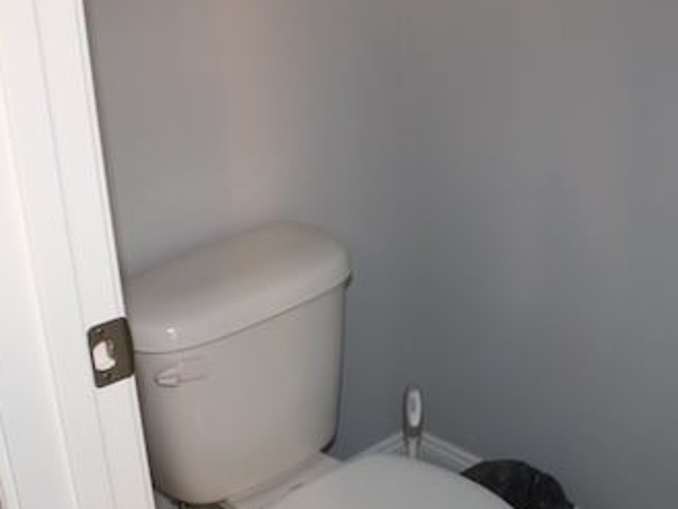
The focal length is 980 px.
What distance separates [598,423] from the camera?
75.5 inches

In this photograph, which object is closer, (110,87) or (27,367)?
(27,367)

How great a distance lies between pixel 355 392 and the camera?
220cm

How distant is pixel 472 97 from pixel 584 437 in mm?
722

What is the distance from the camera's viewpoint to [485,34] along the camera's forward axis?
189 centimetres

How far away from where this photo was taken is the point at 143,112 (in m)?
1.70

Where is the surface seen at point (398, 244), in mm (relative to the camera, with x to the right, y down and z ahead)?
(133, -22, 2165)

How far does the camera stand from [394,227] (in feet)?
7.05

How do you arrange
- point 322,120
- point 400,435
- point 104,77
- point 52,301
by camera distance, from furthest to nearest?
point 400,435, point 322,120, point 104,77, point 52,301

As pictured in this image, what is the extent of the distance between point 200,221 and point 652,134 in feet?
2.69

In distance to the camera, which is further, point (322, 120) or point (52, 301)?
point (322, 120)

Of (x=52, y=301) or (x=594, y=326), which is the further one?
(x=594, y=326)

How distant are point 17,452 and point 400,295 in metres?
1.40

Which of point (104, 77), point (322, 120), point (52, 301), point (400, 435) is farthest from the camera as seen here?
point (400, 435)

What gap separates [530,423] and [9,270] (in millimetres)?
1449

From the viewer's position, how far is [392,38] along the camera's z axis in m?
2.04

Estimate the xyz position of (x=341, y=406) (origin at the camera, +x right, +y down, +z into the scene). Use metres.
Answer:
(0.01, 0.34, 2.17)

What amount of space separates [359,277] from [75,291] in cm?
128

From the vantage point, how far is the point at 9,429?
87 centimetres

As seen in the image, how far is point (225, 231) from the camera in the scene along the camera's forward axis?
1.87 m

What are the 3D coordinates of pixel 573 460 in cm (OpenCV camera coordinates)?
(49, 43, 199)

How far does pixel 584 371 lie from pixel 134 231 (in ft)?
2.95

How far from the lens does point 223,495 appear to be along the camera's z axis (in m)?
1.75
